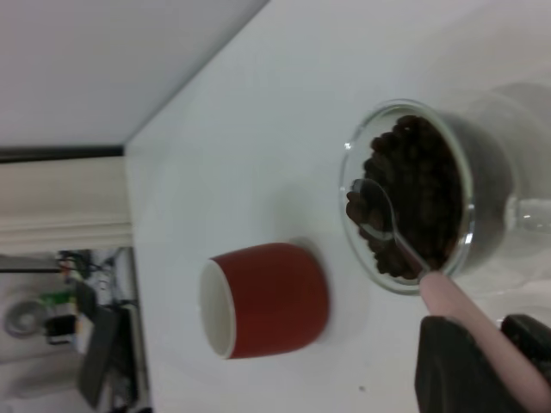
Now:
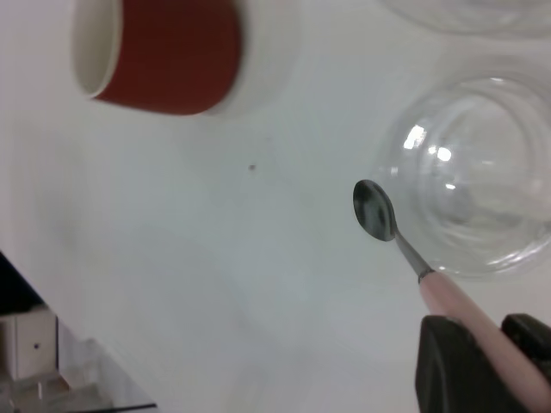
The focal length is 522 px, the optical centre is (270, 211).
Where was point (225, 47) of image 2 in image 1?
[317, 292]
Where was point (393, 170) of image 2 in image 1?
hidden
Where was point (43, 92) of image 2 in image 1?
[184, 327]
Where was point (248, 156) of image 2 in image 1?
[356, 377]
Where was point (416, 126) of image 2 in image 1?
hidden
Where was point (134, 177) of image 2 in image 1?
[267, 399]
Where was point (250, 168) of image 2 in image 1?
[361, 388]
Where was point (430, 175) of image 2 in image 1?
hidden
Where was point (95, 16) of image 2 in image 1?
[216, 291]
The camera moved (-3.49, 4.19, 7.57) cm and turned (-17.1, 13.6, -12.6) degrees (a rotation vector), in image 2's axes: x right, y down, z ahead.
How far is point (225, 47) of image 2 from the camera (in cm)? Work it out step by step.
Same point in image 1: (317, 292)
Lens distortion: small
Corrected for the turn = (317, 292) rotated by (17.1, -13.6, 12.6) degrees = (191, 130)
Shift in y = 130 − 47 = 83 px
Pixels from centre = 130 − 211 = -81 px
Depth = (focal length × move down − pixels from centre × move ahead) ÷ shift = (522 × 4.19 − (-81) × 7.57) ÷ 83 = (2187.18 − (-613.17)) ÷ 83 = 2800.35 ÷ 83 = 33.7 cm
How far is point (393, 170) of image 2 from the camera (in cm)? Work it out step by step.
Same point in image 1: hidden, so can't triangulate
Estimated depth ≈ 27.3 cm
